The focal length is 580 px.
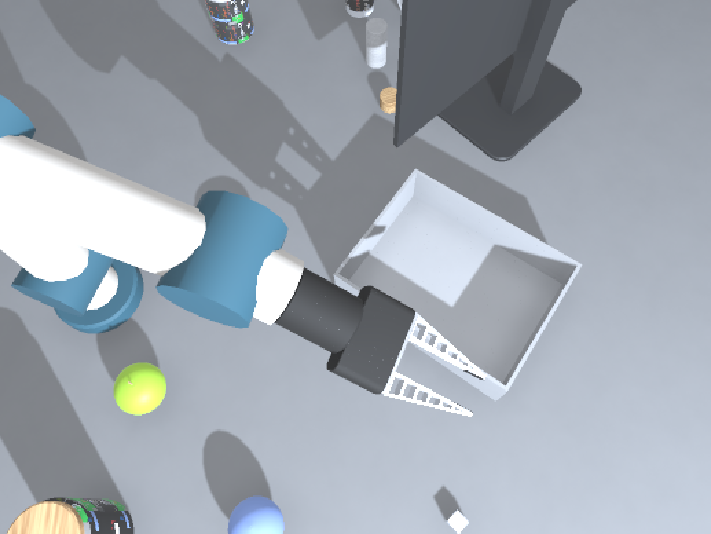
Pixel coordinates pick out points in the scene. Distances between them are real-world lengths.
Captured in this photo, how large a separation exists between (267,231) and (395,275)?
0.349 m

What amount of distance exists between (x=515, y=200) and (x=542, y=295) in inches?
6.26

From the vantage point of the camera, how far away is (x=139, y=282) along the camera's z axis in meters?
0.858

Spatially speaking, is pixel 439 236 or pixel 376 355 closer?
pixel 376 355

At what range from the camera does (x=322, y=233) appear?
0.904 meters

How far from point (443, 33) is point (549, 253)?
0.342 metres

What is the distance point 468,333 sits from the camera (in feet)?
2.749

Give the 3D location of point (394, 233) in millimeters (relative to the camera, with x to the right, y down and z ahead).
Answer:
(59, -53, 898)

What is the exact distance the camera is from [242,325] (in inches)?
22.55

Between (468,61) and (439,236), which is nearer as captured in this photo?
(468,61)

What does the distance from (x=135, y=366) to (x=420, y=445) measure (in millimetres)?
390

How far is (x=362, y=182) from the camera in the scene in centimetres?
93.6

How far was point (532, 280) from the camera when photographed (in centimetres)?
86.5

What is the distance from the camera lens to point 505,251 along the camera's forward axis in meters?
0.883

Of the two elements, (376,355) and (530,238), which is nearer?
(376,355)

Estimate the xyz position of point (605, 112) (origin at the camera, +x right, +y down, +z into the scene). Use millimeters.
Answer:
(423, -262, 975)

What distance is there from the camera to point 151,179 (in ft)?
3.109

